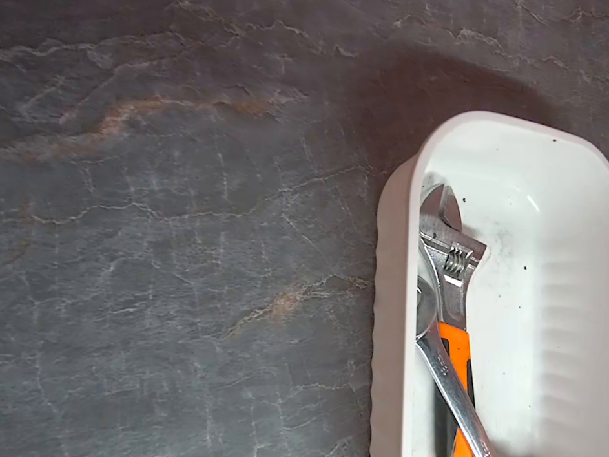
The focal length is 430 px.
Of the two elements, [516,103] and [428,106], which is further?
[516,103]

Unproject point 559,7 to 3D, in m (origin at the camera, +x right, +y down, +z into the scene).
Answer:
(0.205, -0.168, 0.324)

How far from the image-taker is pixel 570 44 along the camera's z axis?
0.325 m

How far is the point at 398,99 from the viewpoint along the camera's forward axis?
276mm

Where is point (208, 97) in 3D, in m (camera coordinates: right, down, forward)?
(-0.045, -0.061, 0.246)

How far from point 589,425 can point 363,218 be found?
20.0 centimetres

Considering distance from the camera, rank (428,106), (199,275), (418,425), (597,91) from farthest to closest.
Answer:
(597,91) > (428,106) > (418,425) > (199,275)

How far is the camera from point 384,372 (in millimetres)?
226

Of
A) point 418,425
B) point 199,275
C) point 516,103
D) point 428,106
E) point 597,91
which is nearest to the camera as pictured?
point 199,275

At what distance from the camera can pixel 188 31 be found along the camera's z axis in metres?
0.246

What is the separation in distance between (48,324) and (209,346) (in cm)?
6.6

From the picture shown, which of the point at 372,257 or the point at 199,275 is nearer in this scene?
the point at 199,275

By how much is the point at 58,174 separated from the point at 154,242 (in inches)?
1.80

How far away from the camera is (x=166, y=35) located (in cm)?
24.3

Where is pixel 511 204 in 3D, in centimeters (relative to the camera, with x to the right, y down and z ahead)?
(15.1, -1.7, 29.3)

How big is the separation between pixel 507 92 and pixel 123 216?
257 mm

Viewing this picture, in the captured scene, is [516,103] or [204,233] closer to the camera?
[204,233]

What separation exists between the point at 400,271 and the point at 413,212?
28 mm

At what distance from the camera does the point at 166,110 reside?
0.240 meters

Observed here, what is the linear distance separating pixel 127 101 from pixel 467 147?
0.177 metres

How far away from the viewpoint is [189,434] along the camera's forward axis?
0.230 m

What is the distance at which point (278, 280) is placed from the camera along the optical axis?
0.247 m

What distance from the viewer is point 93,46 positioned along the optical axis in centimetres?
23.4
